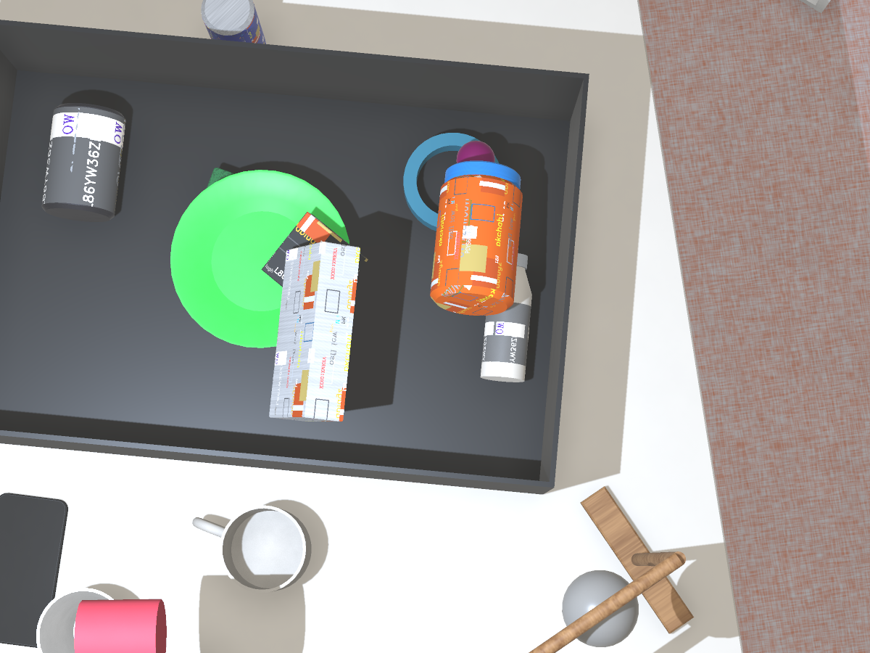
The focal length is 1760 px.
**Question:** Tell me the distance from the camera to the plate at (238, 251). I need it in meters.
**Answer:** 1.81

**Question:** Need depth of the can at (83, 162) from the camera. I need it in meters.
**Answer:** 1.79

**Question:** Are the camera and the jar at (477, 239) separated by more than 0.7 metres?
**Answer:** Yep

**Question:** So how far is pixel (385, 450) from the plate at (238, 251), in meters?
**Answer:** 0.25

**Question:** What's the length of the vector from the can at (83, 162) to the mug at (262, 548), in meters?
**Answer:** 0.43

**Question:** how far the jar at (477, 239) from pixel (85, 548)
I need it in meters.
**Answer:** 0.52

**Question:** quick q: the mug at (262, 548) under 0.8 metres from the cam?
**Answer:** Nope

